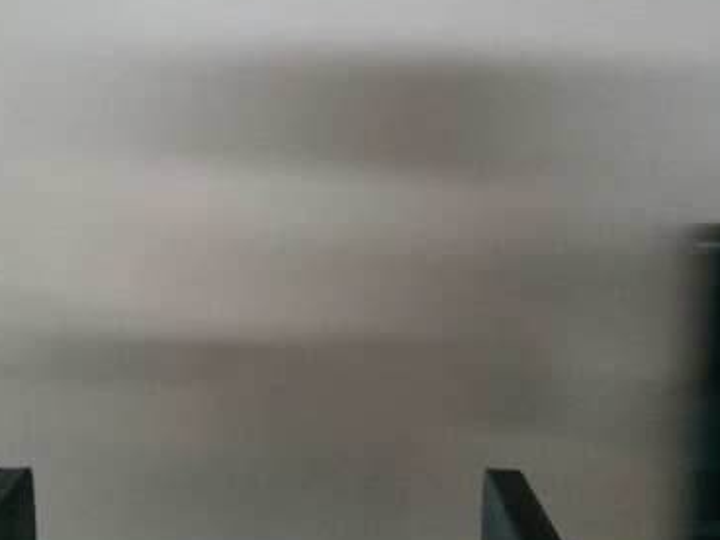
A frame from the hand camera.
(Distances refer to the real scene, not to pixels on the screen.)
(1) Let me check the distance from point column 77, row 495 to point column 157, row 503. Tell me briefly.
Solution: roughly 0.028 meters
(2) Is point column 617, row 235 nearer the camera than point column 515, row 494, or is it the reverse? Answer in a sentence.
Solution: Point column 515, row 494 is in front.
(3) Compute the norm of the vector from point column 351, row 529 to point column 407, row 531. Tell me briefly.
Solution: Roughly 0.019 meters in a straight line.
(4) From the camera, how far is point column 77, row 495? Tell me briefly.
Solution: Looks like 0.257 meters.
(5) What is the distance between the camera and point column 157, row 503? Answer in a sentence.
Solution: Point column 157, row 503 sits about 0.258 meters away.
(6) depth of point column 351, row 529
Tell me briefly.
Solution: About 0.261 meters from the camera.
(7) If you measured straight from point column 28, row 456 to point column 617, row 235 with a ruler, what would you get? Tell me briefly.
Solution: Roughly 0.200 meters in a straight line.
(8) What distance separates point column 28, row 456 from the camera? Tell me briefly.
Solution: 0.252 meters or so.
